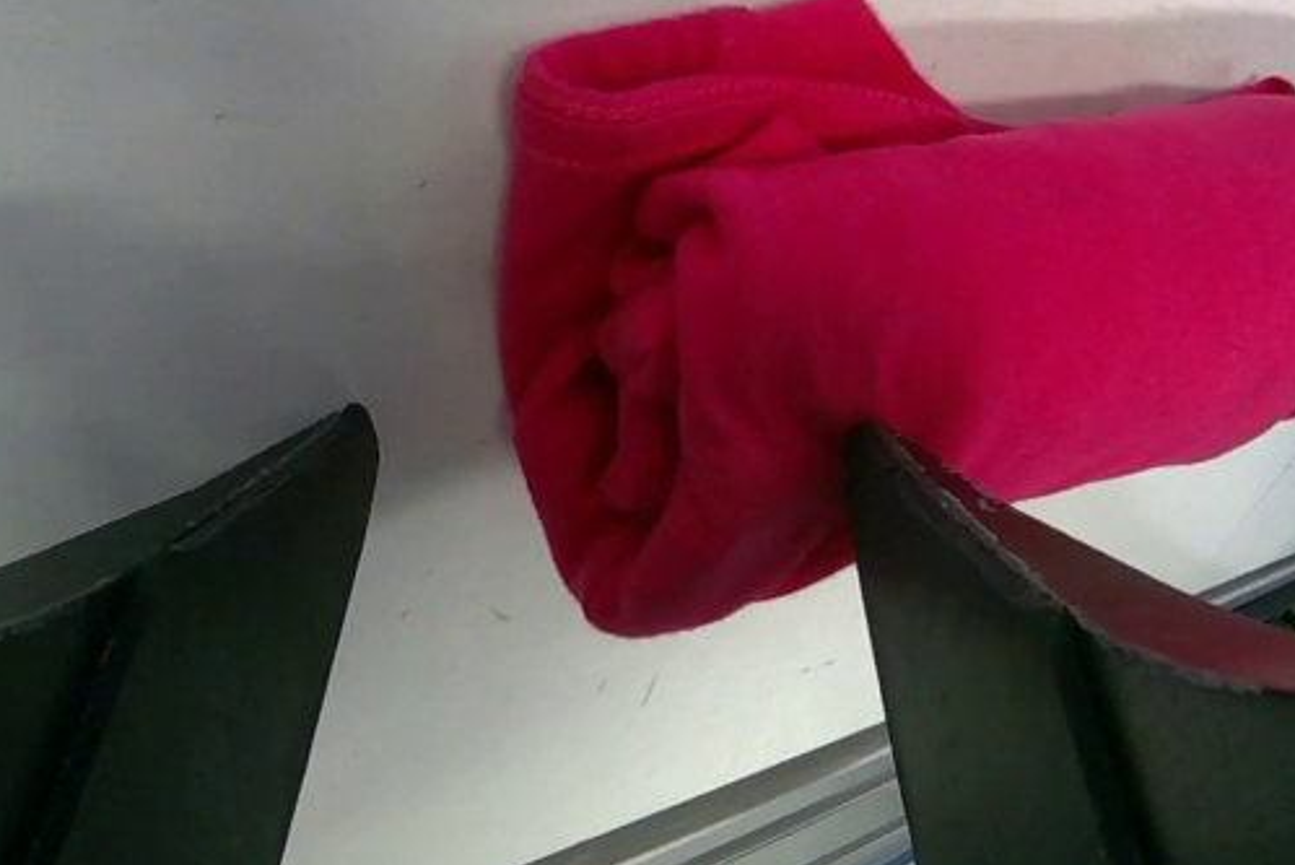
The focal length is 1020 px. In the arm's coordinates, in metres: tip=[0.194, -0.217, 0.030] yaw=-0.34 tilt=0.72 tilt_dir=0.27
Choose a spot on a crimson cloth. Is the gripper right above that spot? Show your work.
Crimson cloth: at (769, 253)
Spot straight below the gripper: (607, 439)
Offset right in the image ~ 0.017 m
Offset up in the image ~ 0.030 m
Image right, in the arm's axes = (cos(yaw), sin(yaw)) = (cos(-0.34), sin(-0.34)) = (0.943, -0.333)
Image up, in the arm's axes = (-sin(yaw), cos(yaw)) = (0.333, 0.943)
Move = offset right * image right + offset up * image up = 0.017 * (0.943, -0.333) + 0.030 * (0.333, 0.943) = (0.026, 0.023) m
Goal = tip + move = (0.194, -0.217) + (0.026, 0.023) = (0.220, -0.194) m
Length of the move = sqrt(0.026**2 + 0.023**2) = 0.035 m
Lined up (within 0.02 m)? 0.035 >= 0.02, so no
